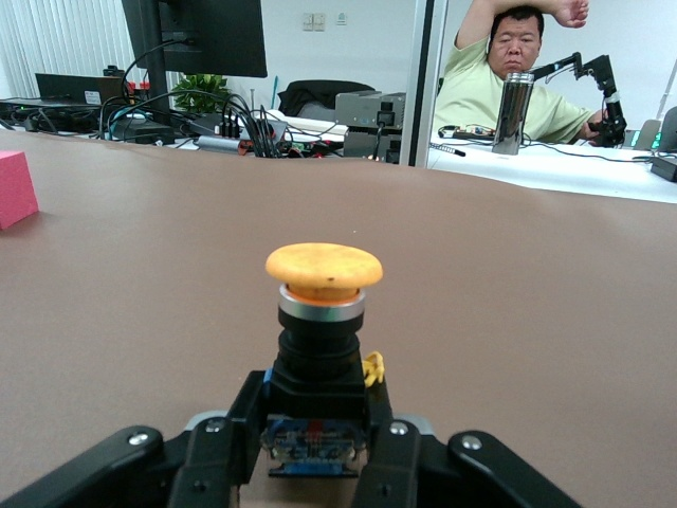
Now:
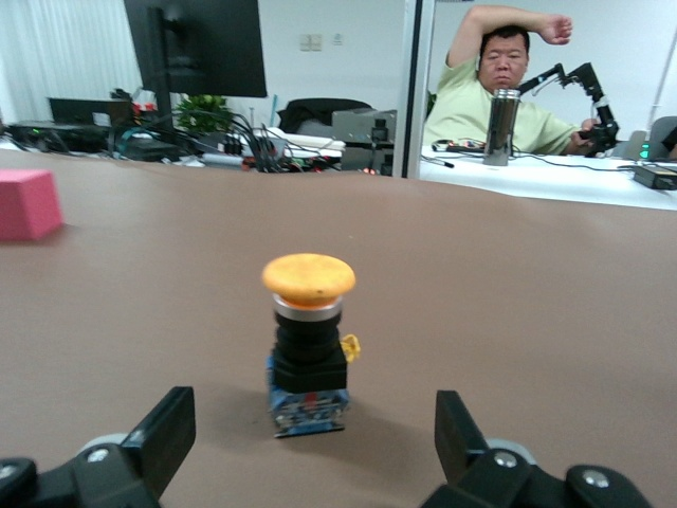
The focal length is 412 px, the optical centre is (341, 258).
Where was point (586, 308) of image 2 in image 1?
[620, 321]
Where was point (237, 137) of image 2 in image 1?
[234, 118]
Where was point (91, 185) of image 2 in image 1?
[76, 168]
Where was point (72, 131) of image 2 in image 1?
[60, 109]
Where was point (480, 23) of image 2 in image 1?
[493, 2]
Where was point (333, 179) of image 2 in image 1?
[336, 166]
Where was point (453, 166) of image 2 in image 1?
[464, 154]
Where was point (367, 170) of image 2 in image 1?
[372, 157]
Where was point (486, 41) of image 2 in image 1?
[497, 22]
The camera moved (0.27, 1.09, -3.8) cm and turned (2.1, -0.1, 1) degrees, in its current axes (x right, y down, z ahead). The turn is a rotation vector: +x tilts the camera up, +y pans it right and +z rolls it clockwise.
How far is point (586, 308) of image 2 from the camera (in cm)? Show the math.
Same point in image 1: (620, 321)
Lens distortion: small
Without the rotation = (620, 321) rotated by (-2.1, 0.1, -1) degrees = (624, 332)
Shift in x = 624 − 586 = 38 px
Pixels from centre = 624 − 341 = 283 px
Depth = (focal length × move right − pixels from centre × move ahead) ÷ shift = (412 × 0.27 − 283 × (-3.8)) ÷ 38 = (111.24 − (-1075.4)) ÷ 38 = 1186.64 ÷ 38 = 31.2 cm
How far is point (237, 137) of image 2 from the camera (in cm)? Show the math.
Same point in image 1: (234, 118)
Lens distortion: small
Without the rotation = (234, 118) rotated by (-2.1, 0.1, -1) degrees = (234, 137)
Shift in x = 234 − 237 = -3 px, too small to triangulate
Depth ≈ 87.5 cm
